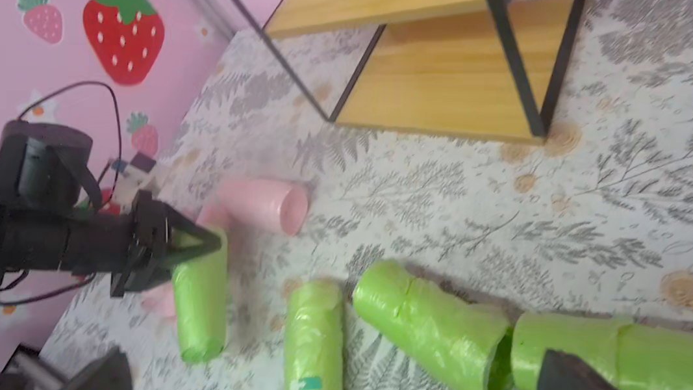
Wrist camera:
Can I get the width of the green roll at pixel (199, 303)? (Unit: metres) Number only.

0.056

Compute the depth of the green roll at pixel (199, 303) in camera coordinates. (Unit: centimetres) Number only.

44.4

